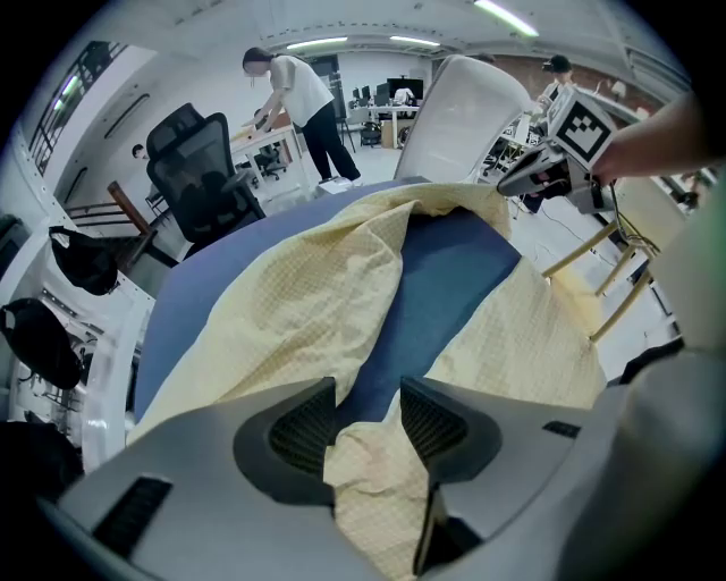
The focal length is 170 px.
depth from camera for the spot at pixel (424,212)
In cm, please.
22.0cm

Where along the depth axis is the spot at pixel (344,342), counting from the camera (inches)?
5.5in

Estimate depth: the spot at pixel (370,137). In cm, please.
260.4cm

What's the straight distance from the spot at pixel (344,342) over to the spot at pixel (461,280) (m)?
0.135m

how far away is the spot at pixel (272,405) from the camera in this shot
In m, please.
0.056m

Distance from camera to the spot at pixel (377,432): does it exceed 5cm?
yes

